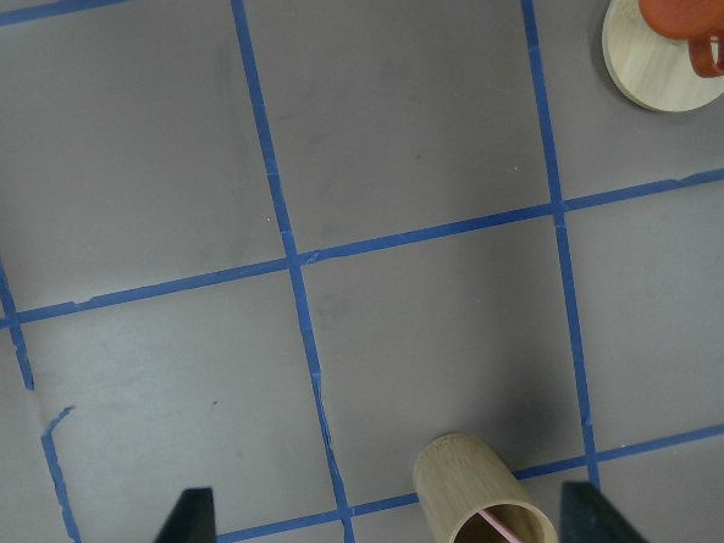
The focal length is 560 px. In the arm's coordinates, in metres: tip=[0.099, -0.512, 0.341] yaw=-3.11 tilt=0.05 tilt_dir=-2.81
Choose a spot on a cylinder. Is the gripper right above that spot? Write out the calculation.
Cylinder: at (459, 476)
Going straight down, the gripper lands at: (338, 327)
Offset right in the image ≈ 0.092 m
Offset up in the image ≈ -0.112 m
Image right, in the arm's axes = (cos(yaw), sin(yaw)) = (cos(-3.11), sin(-3.11)) = (-1.000, -0.032)
Image up, in the arm's axes = (-sin(yaw), cos(yaw)) = (0.032, -1.000)
Move = offset right · image right + offset up · image up = 0.092 · (-1.000, -0.032) + (-0.112) · (0.032, -1.000) = (-0.096, 0.109) m
Goal = tip + move = (0.099, -0.512) + (-0.096, 0.109) = (0.003, -0.403) m
Distance to move = √((-0.096)² + 0.109²) = 0.145 m
Lined up (within 0.02 m)? 0.145 ≥ 0.02, so no
